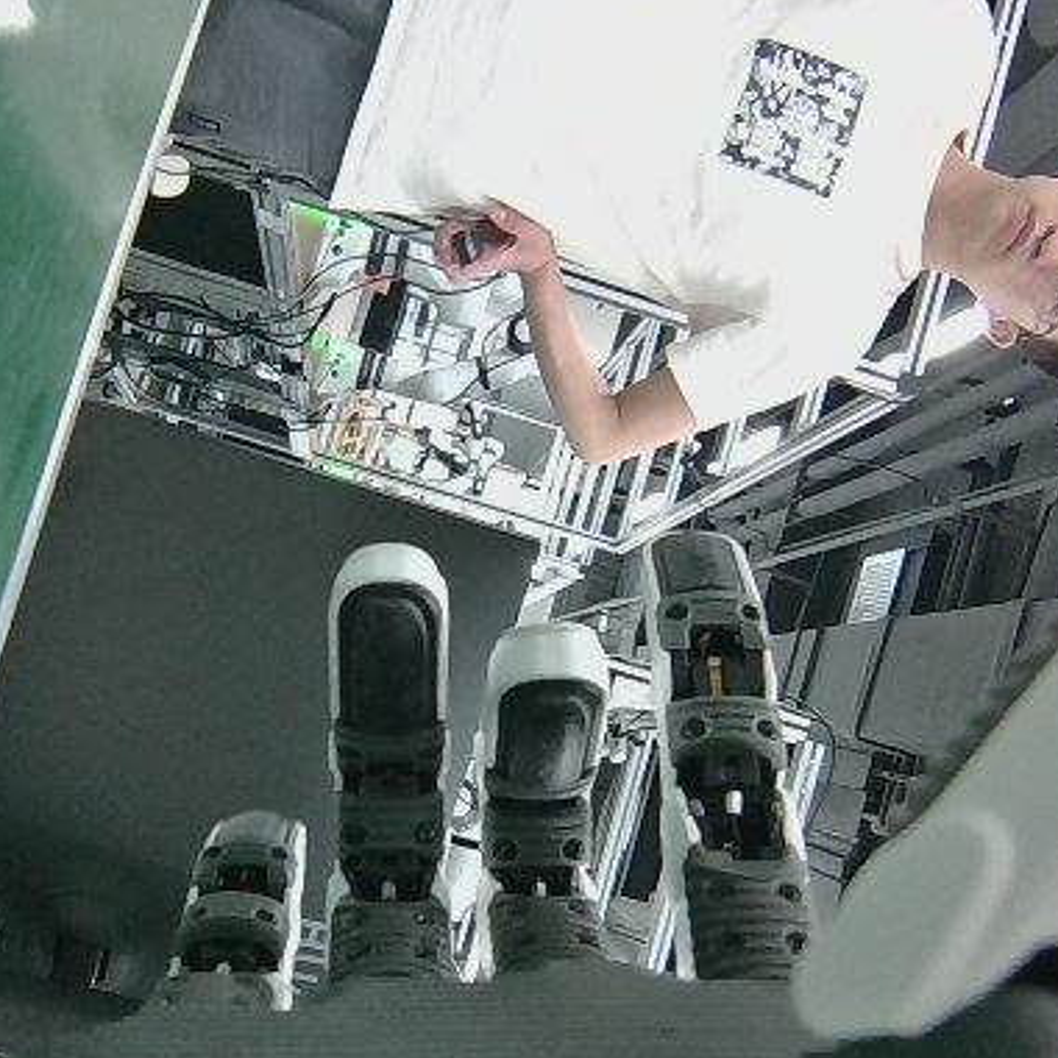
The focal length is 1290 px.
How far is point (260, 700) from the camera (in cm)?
61.8
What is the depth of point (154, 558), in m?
0.602
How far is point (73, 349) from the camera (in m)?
0.232
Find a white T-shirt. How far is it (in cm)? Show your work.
Position in the image: (725, 140)
Opposite edges: (332, 199), (925, 199)
Size in the image = 925 - 332 = 593 px
True size ~ 66.9 cm
Depth = focal length * true size / size in the image = 1290 * 66.9 / 593 = 145.5 cm
